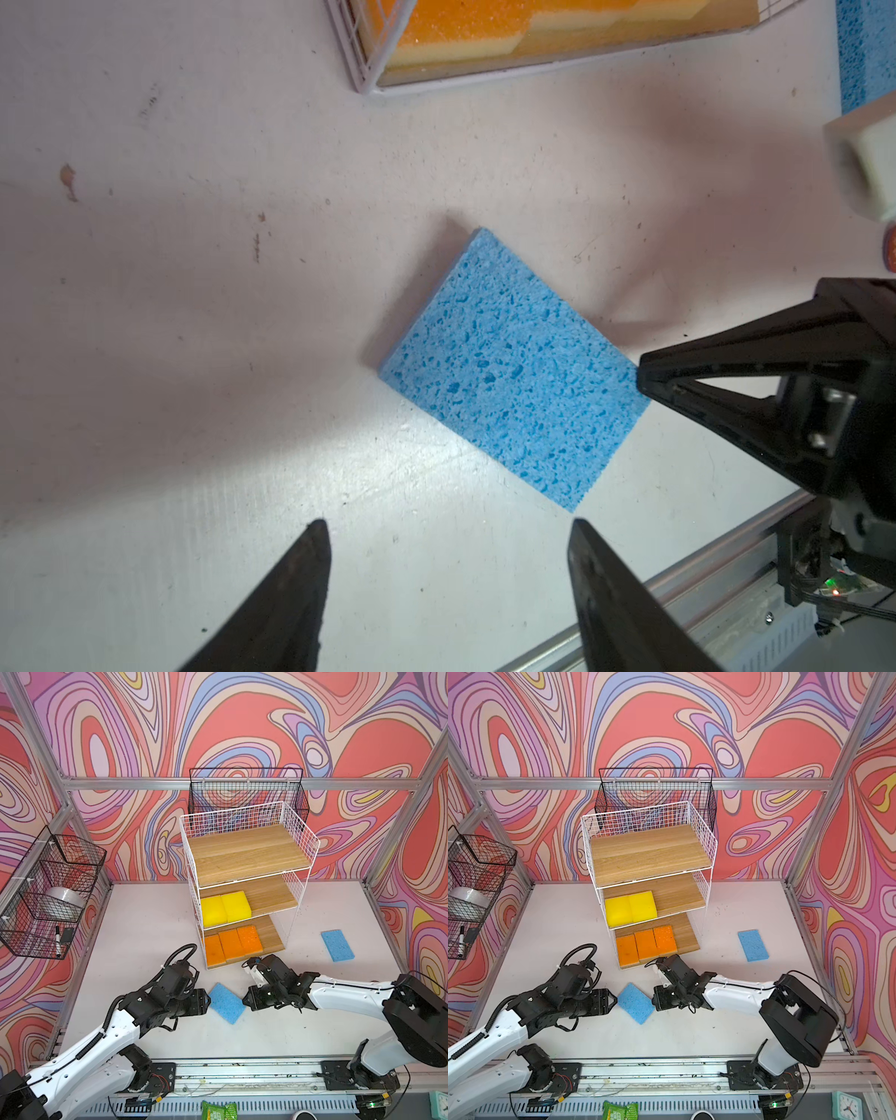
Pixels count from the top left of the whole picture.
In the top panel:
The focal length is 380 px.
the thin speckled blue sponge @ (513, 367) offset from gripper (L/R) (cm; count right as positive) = 3
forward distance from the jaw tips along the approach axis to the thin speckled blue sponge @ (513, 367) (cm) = 9
